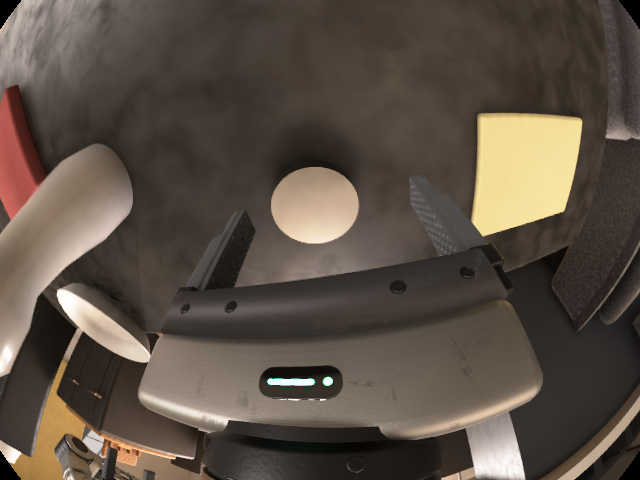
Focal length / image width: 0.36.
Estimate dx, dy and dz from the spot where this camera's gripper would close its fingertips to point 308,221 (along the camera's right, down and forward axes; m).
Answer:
(-0.014, 0.009, 0.027)

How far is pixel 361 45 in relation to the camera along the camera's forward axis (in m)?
0.113

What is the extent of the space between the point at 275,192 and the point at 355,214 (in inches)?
2.46

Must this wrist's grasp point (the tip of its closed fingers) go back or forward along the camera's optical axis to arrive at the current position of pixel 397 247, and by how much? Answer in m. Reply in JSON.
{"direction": "forward", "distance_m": 0.067}

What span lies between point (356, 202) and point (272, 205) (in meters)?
0.063

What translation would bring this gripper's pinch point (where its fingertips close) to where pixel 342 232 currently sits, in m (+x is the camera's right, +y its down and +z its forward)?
(0.013, 0.017, 0.035)

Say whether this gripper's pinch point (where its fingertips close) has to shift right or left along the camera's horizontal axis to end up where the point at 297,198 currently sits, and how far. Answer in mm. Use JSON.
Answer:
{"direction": "left", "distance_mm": 21}

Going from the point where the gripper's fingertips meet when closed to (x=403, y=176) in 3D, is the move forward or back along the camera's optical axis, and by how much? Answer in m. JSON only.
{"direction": "forward", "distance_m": 0.022}

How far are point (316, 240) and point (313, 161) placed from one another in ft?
0.210

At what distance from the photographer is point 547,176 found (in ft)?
0.516

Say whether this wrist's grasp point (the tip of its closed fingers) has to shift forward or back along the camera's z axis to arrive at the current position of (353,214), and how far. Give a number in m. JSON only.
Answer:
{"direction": "forward", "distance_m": 0.025}

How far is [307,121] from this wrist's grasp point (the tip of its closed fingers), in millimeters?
61

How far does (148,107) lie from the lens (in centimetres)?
12.5

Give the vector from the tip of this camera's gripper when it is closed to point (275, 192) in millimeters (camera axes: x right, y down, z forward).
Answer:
(-37, -11, 11)

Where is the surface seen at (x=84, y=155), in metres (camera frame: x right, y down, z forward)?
(-0.201, -0.072, 0.113)

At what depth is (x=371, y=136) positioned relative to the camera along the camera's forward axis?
154mm

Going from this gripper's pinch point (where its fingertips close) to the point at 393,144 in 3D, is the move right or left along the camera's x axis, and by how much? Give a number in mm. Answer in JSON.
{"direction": "right", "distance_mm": 50}

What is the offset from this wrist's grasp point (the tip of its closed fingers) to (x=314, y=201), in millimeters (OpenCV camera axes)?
(-9, -5, 17)

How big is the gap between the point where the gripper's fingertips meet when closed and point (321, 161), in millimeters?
36

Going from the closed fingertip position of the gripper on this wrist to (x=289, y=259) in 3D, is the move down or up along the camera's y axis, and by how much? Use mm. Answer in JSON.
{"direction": "down", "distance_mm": 42}
